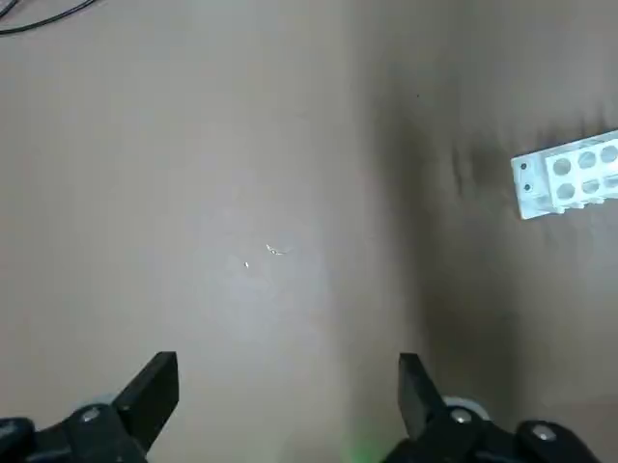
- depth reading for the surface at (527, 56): 55.2 centimetres
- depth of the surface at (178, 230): 61.6 centimetres
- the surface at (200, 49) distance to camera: 56.4 centimetres
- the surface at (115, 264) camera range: 63.1 centimetres
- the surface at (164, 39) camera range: 56.3 centimetres
